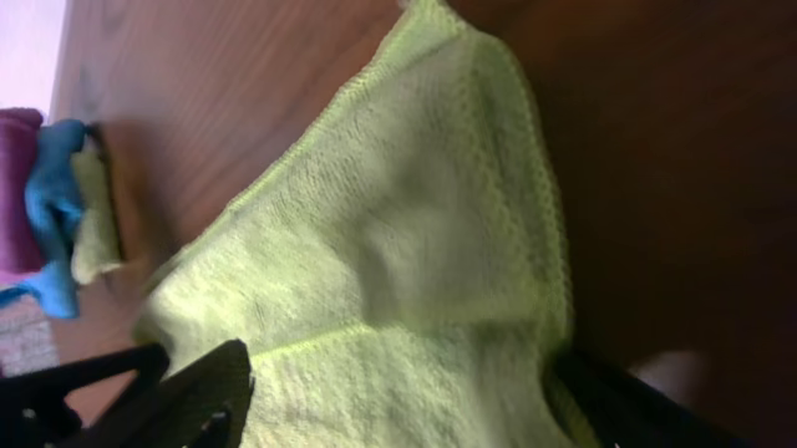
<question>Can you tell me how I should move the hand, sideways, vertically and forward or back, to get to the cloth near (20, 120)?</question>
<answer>31.8cm left, then 0.9cm up, then 27.0cm forward.</answer>
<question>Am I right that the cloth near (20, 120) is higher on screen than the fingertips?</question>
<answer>Yes.</answer>
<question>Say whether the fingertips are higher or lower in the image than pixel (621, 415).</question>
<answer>Higher.</answer>
